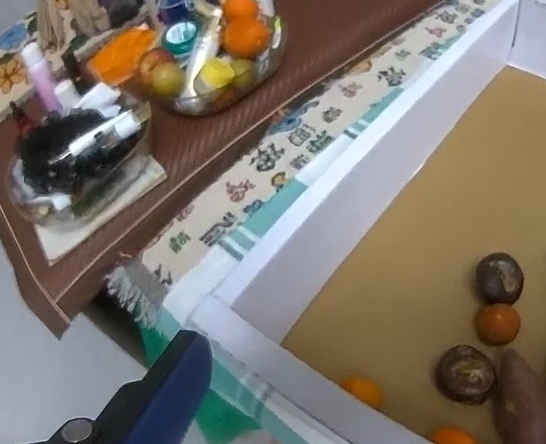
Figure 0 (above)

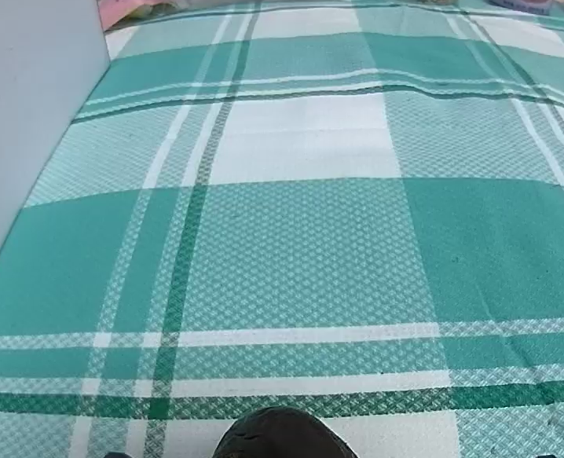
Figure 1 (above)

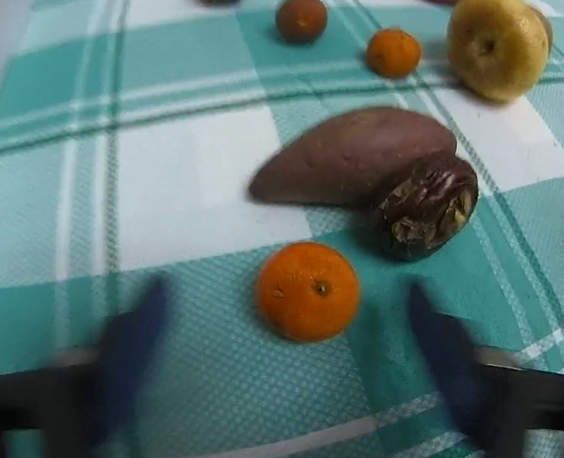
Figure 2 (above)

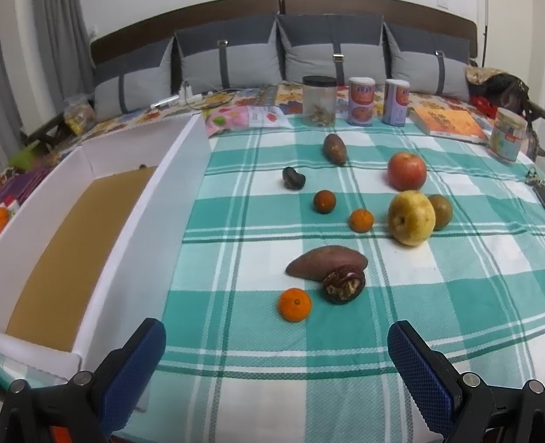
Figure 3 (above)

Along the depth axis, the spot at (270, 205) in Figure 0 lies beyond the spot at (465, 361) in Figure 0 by 14.9 centimetres.
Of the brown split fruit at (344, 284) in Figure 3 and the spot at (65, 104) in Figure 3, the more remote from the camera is the spot at (65, 104) in Figure 3.
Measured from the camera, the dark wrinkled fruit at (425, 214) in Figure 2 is 12.6 centimetres away.
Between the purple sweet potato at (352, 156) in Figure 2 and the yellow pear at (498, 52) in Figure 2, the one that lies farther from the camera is the yellow pear.
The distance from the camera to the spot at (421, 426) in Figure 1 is 11.1 centimetres.
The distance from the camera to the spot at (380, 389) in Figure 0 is 28.5 centimetres.
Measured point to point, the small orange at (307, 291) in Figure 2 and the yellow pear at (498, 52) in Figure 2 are 16.8 centimetres apart.
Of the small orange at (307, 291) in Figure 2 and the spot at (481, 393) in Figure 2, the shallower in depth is the spot at (481, 393) in Figure 2.
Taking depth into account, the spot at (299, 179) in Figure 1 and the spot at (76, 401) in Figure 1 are 11.6 centimetres apart.
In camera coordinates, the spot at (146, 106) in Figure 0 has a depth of 59.6 centimetres.
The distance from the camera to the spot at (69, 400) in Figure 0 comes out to 124.2 centimetres.
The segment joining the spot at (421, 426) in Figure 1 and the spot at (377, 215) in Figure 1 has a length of 8.2 centimetres.
